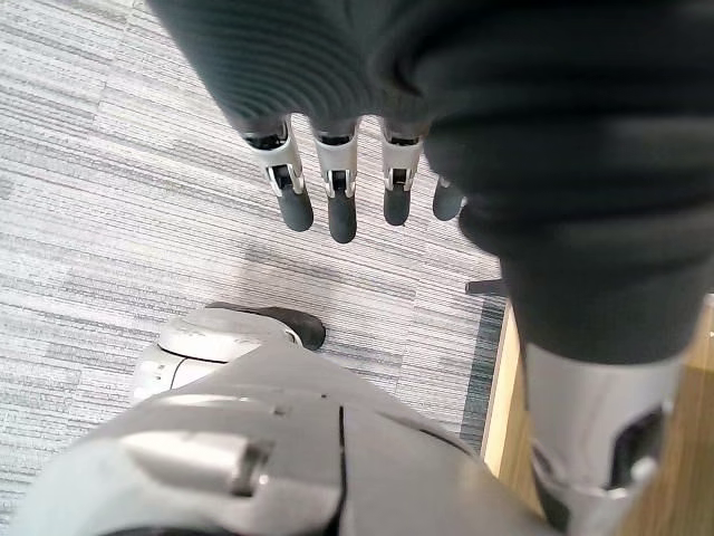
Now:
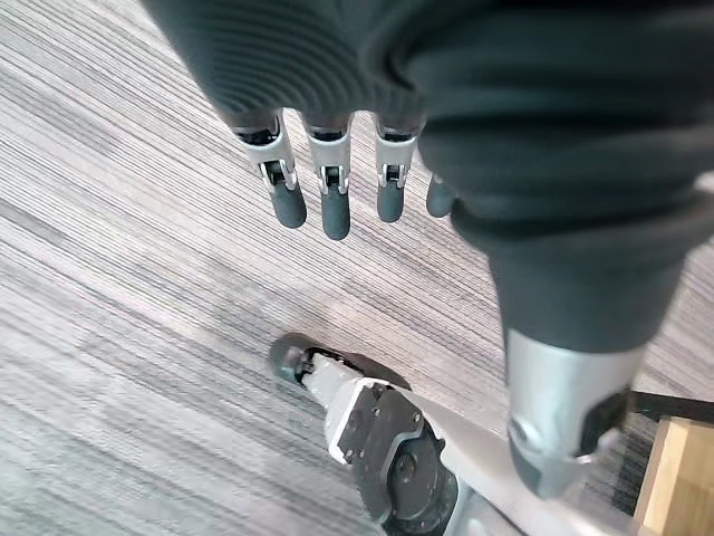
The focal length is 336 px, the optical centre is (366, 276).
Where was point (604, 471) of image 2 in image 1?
[481, 341]
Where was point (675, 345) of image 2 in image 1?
hidden
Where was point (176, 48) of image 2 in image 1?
on the gripper
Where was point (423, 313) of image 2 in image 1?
[319, 260]
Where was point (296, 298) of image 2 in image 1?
[210, 275]
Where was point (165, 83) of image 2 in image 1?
[31, 117]
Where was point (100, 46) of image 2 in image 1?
out of view
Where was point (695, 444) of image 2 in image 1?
hidden
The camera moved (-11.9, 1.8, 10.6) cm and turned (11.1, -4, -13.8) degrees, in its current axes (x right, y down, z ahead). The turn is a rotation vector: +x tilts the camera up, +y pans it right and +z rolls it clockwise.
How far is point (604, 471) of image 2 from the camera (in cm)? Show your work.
Match in image 1: (481, 341)
Lens distortion: small
Corrected for the turn = (481, 341) rotated by (-11.1, 4, 13.8) degrees = (488, 446)
Shift in x = 488 - 604 = -116 px
Pixels from centre = 488 - 366 = 122 px
Depth = (focal length × move right - pixels from centre × move ahead) / shift = (336 × (-11.9) - 122 × 10.6) / (-116) = (-3998.4 - 1293.2) / (-116) = -5291.6 / (-116) = 45.6 cm
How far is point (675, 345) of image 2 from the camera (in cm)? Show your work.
Match in image 1: hidden, so can't triangulate
Depth by eye ≈ 51.4 cm
